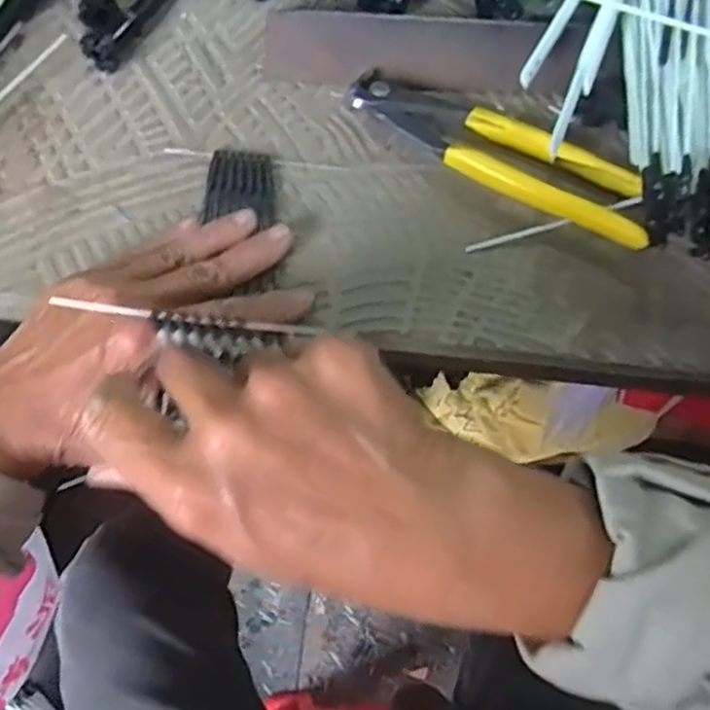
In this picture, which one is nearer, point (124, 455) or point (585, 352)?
point (124, 455)

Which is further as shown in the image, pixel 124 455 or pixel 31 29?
pixel 31 29

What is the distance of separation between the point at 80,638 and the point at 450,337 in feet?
1.104

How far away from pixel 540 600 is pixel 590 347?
15.9cm

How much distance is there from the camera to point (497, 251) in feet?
1.151

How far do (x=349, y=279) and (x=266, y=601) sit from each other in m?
0.828

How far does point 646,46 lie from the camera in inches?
13.52

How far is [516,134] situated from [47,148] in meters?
0.242

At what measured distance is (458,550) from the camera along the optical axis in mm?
201

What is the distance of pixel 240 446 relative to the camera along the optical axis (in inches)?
7.49

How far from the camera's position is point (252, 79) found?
1.257 feet

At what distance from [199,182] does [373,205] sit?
89mm

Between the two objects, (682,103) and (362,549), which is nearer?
(362,549)

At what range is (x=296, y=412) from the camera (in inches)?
7.59

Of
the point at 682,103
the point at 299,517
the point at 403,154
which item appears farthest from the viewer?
the point at 403,154

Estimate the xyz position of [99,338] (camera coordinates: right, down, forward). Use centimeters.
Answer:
(-10.4, -0.7, 28.6)

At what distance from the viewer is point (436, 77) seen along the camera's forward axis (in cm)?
38.4

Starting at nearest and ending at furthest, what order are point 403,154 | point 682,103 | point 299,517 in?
1. point 299,517
2. point 682,103
3. point 403,154

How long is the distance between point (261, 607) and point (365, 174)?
0.841m

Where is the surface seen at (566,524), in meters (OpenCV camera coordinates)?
(0.062, 0.050, 0.206)

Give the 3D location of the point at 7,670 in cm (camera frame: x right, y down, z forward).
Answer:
(-39.1, 35.5, 79.0)

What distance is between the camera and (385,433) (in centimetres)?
20.0

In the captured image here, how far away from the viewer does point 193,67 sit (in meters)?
0.384
